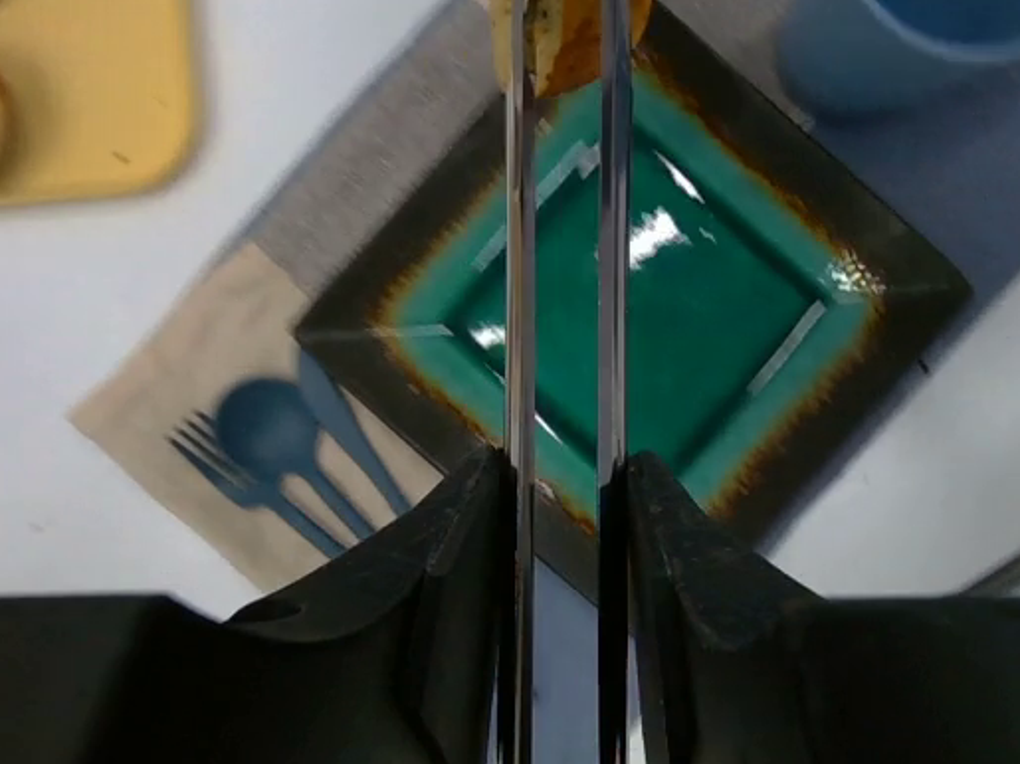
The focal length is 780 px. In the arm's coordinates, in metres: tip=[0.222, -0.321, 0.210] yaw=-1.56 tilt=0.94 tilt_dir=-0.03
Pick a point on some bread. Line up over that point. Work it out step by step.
Bread: pixel (571, 8)
Spot straight below the gripper: (564, 439)
Error right in the picture ≈ 0.001 m
Error up in the picture ≈ 0.103 m
Picture right, in the arm's axes = (cos(yaw), sin(yaw)) = (cos(-1.56), sin(-1.56)) = (0.011, -1.000)
Picture up, in the arm's axes = (-sin(yaw), cos(yaw)) = (1.000, 0.011)
Move = error right * picture right + error up * picture up = 0.001 * (0.011, -1.000) + 0.103 * (1.000, 0.011) = (0.103, 0.000) m
New position = tip + move = (0.222, -0.321) + (0.103, 0.000) = (0.325, -0.321) m
Distance to move = sqrt(0.103^2 + 0.000^2) = 0.103 m
Lined up already (within 0.02 m)? 0.103 >= 0.02, so no
